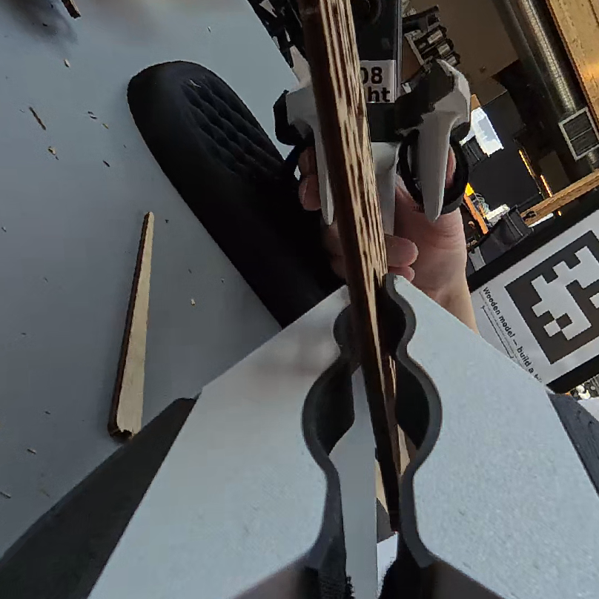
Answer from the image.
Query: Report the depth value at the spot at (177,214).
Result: ~10.6 in
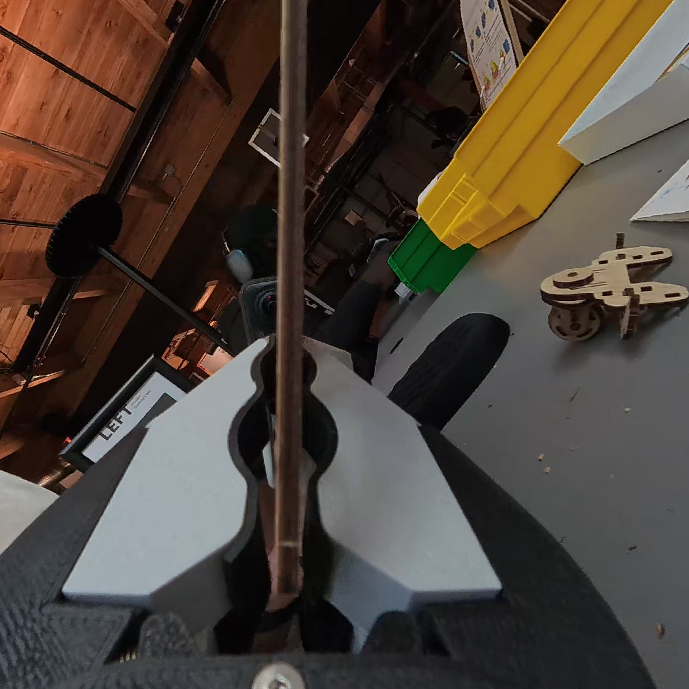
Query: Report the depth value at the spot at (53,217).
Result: ~152.4 in
